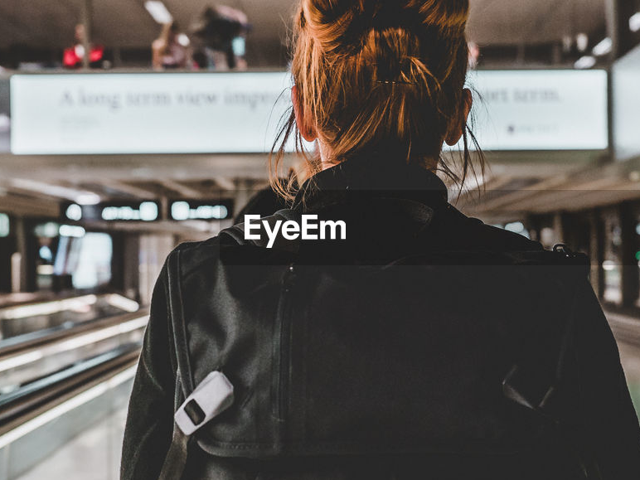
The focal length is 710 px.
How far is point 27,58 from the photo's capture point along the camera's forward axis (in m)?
11.9

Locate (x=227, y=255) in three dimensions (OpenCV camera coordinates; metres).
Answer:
(-0.10, 0.02, 0.80)

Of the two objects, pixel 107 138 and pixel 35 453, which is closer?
pixel 35 453

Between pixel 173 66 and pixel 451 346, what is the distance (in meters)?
7.91

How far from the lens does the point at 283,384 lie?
0.74 meters

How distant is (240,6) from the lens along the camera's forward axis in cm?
989

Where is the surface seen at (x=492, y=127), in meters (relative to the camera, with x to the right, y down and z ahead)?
(1.53, -1.00, 6.20)

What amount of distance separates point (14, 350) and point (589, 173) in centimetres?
712

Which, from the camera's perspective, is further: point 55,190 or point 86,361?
point 55,190

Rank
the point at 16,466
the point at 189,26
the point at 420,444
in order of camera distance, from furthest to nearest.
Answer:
the point at 189,26 > the point at 16,466 > the point at 420,444

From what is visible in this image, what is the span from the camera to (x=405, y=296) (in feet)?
2.44

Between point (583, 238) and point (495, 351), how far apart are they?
62.0 ft

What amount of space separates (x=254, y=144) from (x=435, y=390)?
22.0ft

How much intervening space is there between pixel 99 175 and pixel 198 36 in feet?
7.65

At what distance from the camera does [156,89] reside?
7295 mm

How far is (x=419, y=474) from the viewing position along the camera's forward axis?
73cm

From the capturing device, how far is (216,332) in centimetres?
78

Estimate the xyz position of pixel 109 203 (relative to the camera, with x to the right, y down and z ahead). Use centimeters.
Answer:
(-290, -51, 1014)

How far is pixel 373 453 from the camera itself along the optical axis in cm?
72

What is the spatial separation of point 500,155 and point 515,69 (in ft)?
2.89

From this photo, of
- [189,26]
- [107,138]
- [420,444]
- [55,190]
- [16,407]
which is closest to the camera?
[420,444]

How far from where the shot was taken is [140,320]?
1022 centimetres

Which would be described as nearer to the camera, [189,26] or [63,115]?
[63,115]
